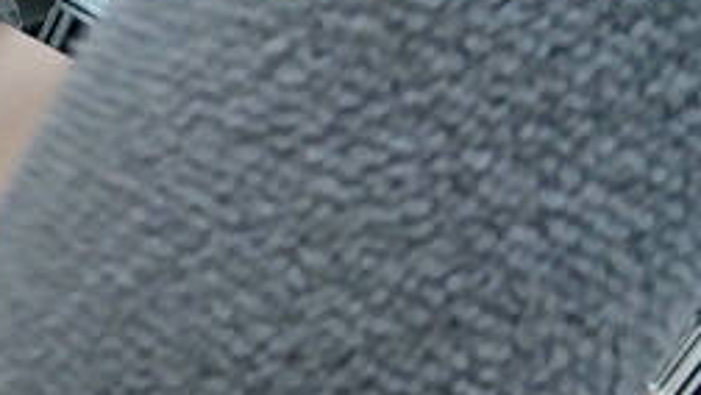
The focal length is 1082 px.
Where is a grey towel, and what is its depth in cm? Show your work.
Location: (440, 310)
Endpoints: (84, 51), (647, 383)
Apparent span = √((647 − 84)² + (383 − 51)²) = 654 px
Actual span ≈ 5.5 cm
Depth = focal length × actual span / apparent span = 1082 × 5.5 / 654 = 9.1 cm
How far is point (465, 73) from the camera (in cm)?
8.1
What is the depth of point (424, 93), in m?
0.082
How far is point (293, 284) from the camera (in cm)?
8.4
